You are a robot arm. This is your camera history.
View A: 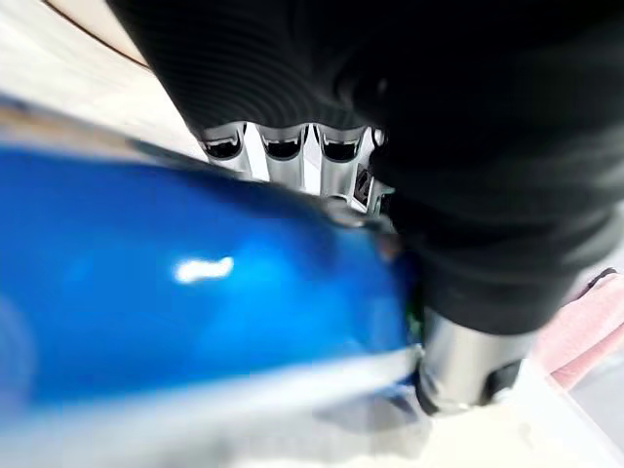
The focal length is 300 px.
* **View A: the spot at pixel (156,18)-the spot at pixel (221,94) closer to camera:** spot at pixel (156,18)
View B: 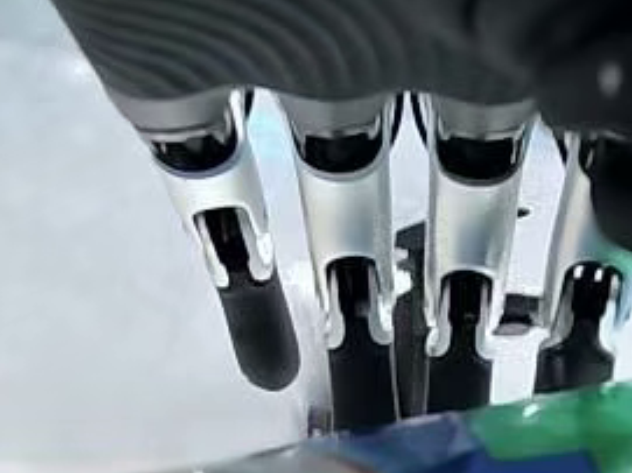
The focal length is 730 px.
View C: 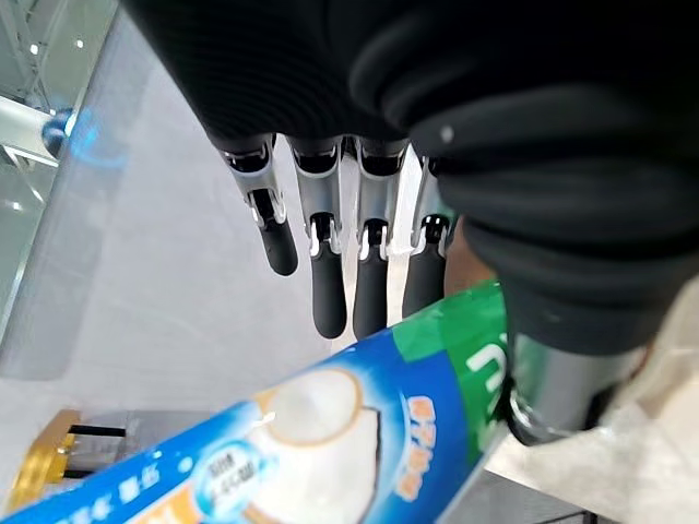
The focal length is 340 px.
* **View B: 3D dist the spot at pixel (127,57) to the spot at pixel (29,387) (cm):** 45.7
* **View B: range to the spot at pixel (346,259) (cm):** 16.4
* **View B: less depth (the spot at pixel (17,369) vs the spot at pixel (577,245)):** spot at pixel (577,245)
